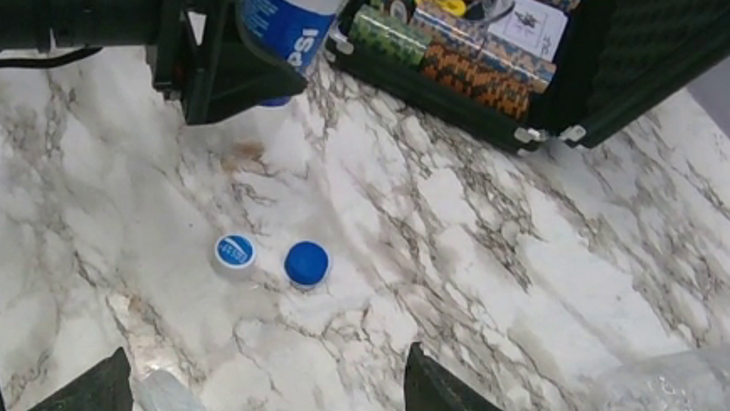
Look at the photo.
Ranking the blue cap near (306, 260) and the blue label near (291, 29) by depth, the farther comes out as the blue cap.
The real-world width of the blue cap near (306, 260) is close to 33 millimeters.
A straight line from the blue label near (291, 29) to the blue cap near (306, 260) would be 154 millimeters long.
